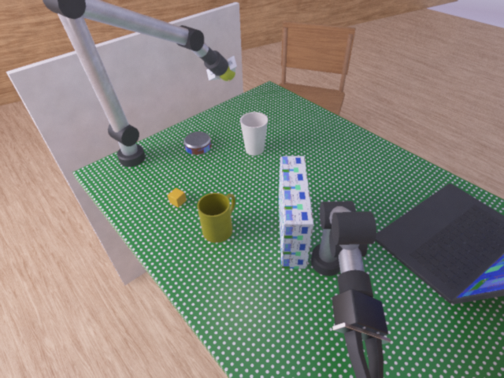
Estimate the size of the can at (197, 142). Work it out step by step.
True size ≈ 8.3 cm
Edges: (184, 145), (210, 140)
Apparent size = √((210 − 184)² + (145 − 140)²) = 26 px
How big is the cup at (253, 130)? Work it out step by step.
True size ≈ 12.7 cm
Edges: (253, 113), (253, 154)
Apparent size = 154 − 113 = 41 px
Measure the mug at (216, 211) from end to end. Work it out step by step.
True size ≈ 11.8 cm
Edges: (216, 193), (216, 242)
Apparent size = 242 − 193 = 49 px
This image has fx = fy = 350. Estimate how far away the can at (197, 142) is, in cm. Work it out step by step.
Distance from the camera = focal length × true size ÷ apparent size = 350 × 8.3 ÷ 26 = 111.7 cm
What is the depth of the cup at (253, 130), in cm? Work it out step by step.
Distance from the camera = focal length × true size ÷ apparent size = 350 × 12.7 ÷ 41 = 108.4 cm
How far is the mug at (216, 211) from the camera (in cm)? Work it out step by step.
Distance from the camera = focal length × true size ÷ apparent size = 350 × 11.8 ÷ 49 = 84.3 cm
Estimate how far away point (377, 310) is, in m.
0.58
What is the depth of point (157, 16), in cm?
320.0
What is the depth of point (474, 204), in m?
0.91
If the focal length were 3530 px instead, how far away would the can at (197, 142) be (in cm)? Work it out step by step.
Distance from the camera = focal length × true size ÷ apparent size = 3530 × 8.3 ÷ 26 = 1126.9 cm
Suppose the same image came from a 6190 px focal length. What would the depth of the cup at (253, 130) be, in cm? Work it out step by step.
Distance from the camera = focal length × true size ÷ apparent size = 6190 × 12.7 ÷ 41 = 1917.4 cm
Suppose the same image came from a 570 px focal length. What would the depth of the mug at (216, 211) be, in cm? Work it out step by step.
Distance from the camera = focal length × true size ÷ apparent size = 570 × 11.8 ÷ 49 = 137.3 cm
